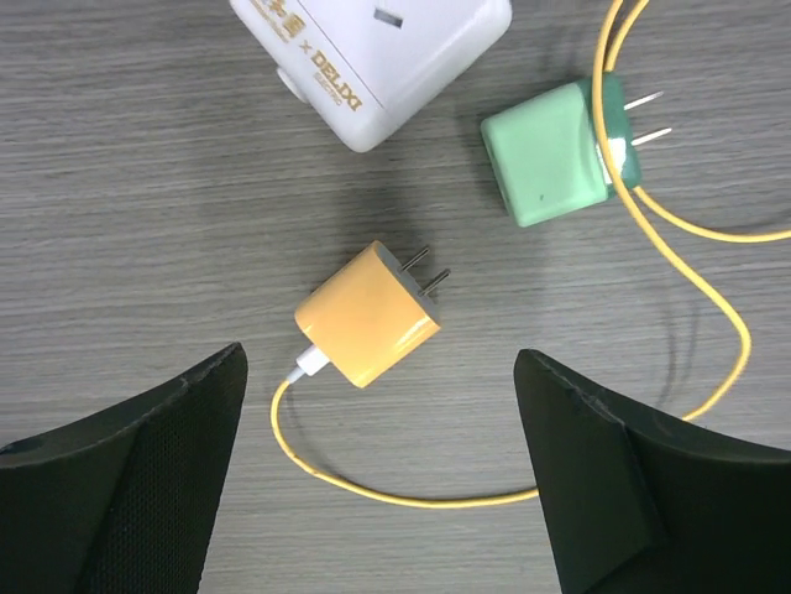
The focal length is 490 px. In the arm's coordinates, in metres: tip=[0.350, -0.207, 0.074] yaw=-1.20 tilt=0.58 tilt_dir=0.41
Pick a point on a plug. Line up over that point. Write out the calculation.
Plug: at (368, 316)
Spot straight below the gripper: (389, 318)
Error right in the image ~ -0.007 m
Error up in the image ~ 0.001 m
Image right, in the arm's axes = (cos(yaw), sin(yaw)) = (cos(-1.20), sin(-1.20)) = (0.362, -0.932)
Image up, in the arm's axes = (-sin(yaw), cos(yaw)) = (0.932, 0.362)
Move = error right * image right + error up * image up = -0.007 * (0.362, -0.932) + 0.001 * (0.932, 0.362) = (-0.002, 0.007) m
New position = tip + move = (0.350, -0.207) + (-0.002, 0.007) = (0.348, -0.200) m
Length of the move = sqrt((-0.002)**2 + 0.007**2) = 0.007 m
Lined up before moving (within 0.02 m)? 0.007 < 0.02, so yes
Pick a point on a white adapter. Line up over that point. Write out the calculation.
White adapter: at (366, 61)
Spot straight below the gripper: (389, 318)
Error right in the image ~ -0.005 m
Error up in the image ~ 0.084 m
Image right, in the arm's axes = (cos(yaw), sin(yaw)) = (cos(-1.20), sin(-1.20)) = (0.362, -0.932)
Image up, in the arm's axes = (-sin(yaw), cos(yaw)) = (0.932, 0.362)
Move = error right * image right + error up * image up = -0.005 * (0.362, -0.932) + 0.084 * (0.932, 0.362) = (0.076, 0.035) m
New position = tip + move = (0.350, -0.207) + (0.076, 0.035) = (0.426, -0.172) m
Length of the move = sqrt(0.076**2 + 0.035**2) = 0.084 m
Lined up before moving (within 0.02 m)? 0.084 >= 0.02, so no
